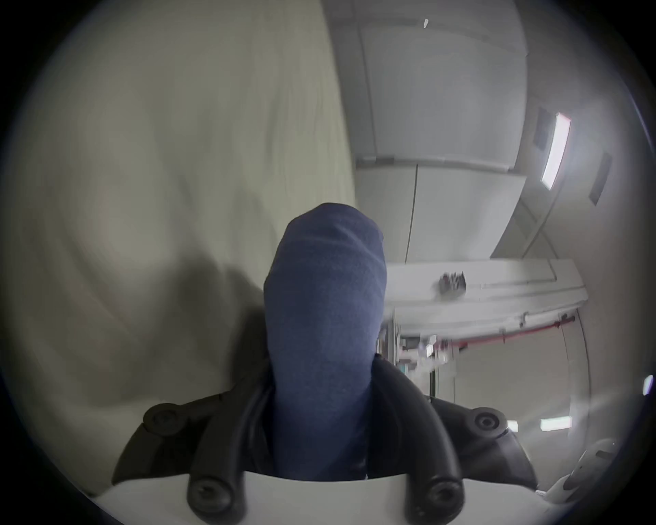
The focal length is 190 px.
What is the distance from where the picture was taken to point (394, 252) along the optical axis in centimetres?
201.7

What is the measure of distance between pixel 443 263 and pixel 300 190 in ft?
7.478

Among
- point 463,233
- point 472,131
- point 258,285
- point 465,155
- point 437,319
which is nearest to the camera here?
point 258,285

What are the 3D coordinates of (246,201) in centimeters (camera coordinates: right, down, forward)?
(-6.2, -4.7, 13.4)

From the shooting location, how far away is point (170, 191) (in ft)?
0.234

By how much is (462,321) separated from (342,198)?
114.02 inches

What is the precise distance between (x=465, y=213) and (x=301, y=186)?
5.991 feet

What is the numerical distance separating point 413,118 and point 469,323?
2803 millimetres

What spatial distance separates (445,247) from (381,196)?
96.7 cm

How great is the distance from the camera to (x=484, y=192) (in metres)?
1.250

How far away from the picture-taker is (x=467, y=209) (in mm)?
1424

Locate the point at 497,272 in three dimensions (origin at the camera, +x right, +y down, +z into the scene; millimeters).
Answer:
(2804, 146, 2408)

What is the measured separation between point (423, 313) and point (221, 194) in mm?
2884

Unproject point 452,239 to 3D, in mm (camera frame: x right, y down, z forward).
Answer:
(1283, -244, 1736)

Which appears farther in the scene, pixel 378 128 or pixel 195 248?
pixel 378 128

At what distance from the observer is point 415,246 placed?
6.220ft

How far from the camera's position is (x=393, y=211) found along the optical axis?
5.267 ft

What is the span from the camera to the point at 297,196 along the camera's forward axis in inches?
8.95

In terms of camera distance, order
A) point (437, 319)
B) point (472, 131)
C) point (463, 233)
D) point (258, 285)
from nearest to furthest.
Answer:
1. point (258, 285)
2. point (472, 131)
3. point (463, 233)
4. point (437, 319)

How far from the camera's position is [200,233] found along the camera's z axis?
9.6 centimetres

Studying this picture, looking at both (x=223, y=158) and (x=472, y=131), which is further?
(x=472, y=131)

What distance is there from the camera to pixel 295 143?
0.672 ft

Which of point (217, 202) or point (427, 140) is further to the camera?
point (427, 140)
